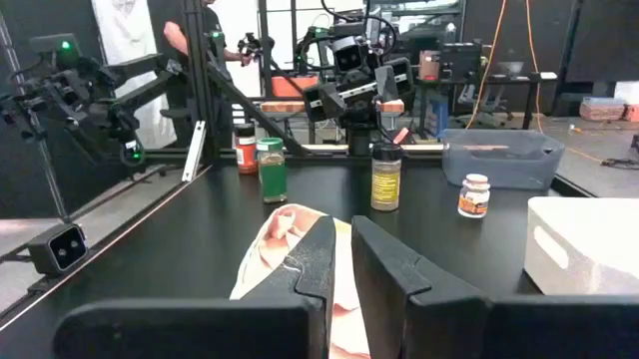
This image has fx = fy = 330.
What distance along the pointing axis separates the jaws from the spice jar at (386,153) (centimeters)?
It's 38.8 cm.

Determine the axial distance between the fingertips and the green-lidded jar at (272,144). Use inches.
Approx. 17.0 in.

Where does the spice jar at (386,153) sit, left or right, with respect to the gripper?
Right, judging by the image.

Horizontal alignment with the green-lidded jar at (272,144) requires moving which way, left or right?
I'm going with left.

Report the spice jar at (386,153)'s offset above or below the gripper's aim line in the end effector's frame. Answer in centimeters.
In the gripper's frame, the vertical correction needed to align with the spice jar at (386,153) is 8.8 cm down.

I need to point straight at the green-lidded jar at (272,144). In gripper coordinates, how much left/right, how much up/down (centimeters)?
Move 8.8 cm to the left and 8.5 cm down.

